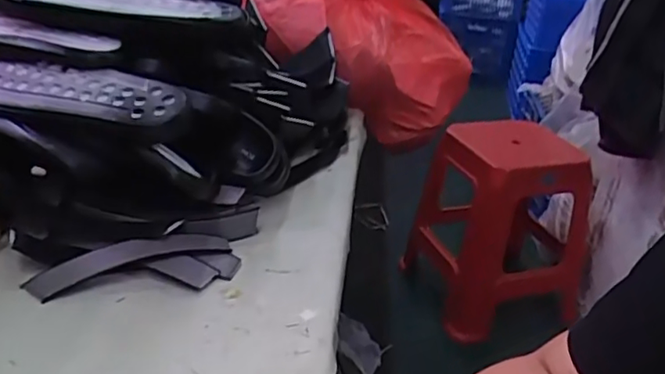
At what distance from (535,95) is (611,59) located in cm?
74.1

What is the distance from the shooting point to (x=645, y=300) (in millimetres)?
343

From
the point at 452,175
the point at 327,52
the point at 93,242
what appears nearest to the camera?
the point at 93,242

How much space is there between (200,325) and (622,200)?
1.29m

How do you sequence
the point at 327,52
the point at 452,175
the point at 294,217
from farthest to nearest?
the point at 452,175 → the point at 327,52 → the point at 294,217

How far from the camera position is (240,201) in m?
0.65

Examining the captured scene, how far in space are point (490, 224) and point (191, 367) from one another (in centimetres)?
108.5

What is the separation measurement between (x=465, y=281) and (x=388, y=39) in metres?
0.73

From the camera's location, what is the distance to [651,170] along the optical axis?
1.35 metres

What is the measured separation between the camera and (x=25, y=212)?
0.61 m

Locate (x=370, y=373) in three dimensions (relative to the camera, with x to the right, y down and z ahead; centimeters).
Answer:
(6.9, 34.0, 111.1)

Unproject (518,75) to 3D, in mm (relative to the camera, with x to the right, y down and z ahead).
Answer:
(834, -501, 2734)

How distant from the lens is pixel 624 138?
1.30 m

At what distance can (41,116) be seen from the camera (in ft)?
1.92

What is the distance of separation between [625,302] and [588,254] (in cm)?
135.0

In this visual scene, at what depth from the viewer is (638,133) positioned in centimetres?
124.6

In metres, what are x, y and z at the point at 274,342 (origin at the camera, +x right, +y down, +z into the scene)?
(-0.049, 0.131, 0.515)

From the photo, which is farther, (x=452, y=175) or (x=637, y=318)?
(x=452, y=175)

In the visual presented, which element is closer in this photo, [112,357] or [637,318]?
[637,318]

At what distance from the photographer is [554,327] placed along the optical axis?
1.60 metres

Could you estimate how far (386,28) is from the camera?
0.98 meters

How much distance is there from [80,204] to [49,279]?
0.324 feet

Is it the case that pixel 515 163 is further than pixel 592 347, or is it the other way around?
pixel 515 163
